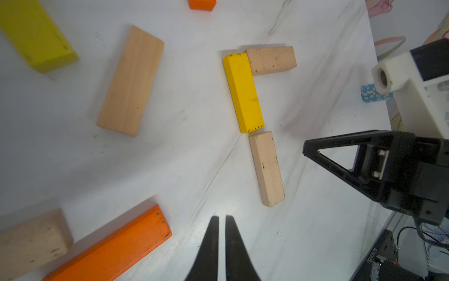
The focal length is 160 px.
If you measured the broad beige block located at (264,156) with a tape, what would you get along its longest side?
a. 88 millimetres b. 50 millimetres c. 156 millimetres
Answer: a. 88 millimetres
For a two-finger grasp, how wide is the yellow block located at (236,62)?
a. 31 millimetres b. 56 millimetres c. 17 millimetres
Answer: a. 31 millimetres
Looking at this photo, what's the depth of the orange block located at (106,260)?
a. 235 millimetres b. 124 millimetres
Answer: b. 124 millimetres
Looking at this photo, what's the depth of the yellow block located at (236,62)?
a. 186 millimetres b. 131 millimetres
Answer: a. 186 millimetres
